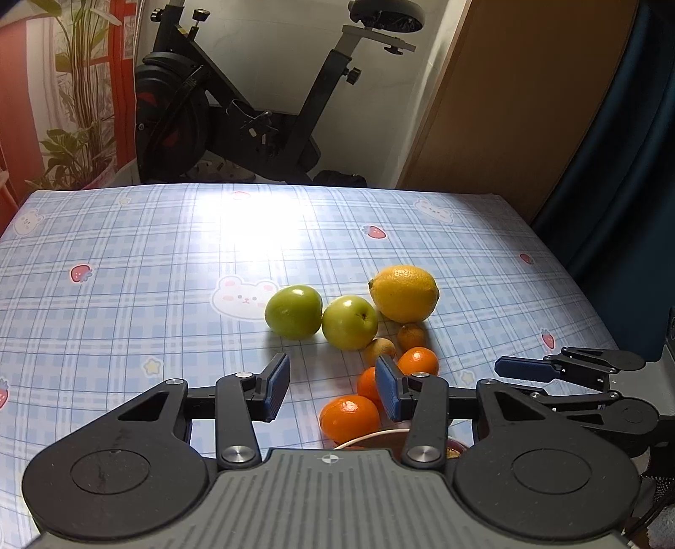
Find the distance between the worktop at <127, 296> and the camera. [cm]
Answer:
~25.2 centimetres
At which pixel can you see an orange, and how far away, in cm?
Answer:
<349, 417>, 20.2 centimetres
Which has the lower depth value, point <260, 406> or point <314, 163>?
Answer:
point <260, 406>
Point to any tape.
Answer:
I can't tell, because I don't see any tape.
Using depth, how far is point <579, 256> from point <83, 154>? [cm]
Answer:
~125.8 centimetres
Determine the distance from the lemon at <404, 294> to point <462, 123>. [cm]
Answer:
~41.9 centimetres
